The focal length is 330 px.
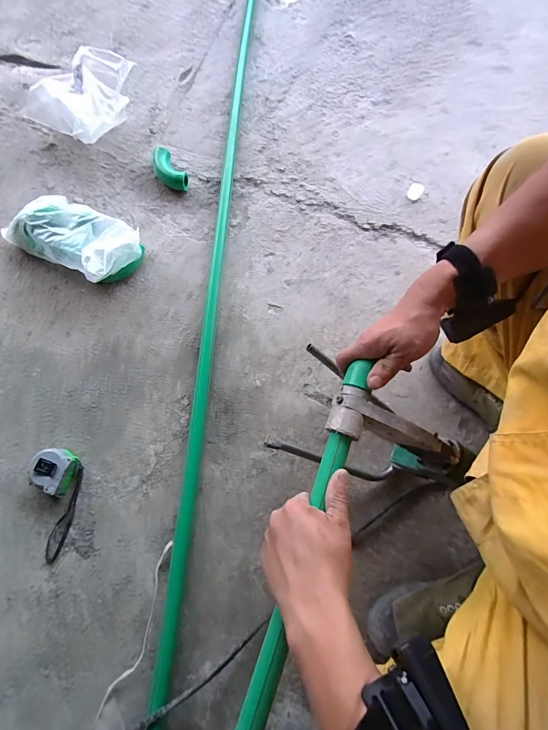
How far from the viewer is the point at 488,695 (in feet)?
0.94

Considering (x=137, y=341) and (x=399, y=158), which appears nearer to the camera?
(x=137, y=341)

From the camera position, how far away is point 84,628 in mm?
493

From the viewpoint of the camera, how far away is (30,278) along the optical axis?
610 millimetres

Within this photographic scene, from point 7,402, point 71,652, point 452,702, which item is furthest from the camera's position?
point 7,402

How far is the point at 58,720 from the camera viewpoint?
18.18 inches

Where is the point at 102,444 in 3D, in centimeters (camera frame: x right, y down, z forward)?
(-29.6, 13.6, 55.5)

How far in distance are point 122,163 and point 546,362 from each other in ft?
2.68

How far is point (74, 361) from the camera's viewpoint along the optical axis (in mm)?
583

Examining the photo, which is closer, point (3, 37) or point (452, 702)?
point (452, 702)

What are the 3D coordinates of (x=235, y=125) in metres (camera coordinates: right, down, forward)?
(-0.085, -0.517, 0.690)

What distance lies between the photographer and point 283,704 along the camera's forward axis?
502mm

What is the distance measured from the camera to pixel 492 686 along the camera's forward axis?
0.29 meters

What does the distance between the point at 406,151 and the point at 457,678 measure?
895mm

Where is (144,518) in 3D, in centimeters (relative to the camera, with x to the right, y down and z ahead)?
(-21.3, 24.9, 53.6)

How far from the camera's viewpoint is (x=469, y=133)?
786 mm

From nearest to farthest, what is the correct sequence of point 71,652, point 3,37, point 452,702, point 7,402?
point 452,702
point 71,652
point 7,402
point 3,37

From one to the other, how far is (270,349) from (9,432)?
1.577ft

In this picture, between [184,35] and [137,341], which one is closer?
[137,341]

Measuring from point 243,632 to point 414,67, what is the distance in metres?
1.26

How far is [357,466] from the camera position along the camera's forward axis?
582mm

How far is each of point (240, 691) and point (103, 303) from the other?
671 millimetres

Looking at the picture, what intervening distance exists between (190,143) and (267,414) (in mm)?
631
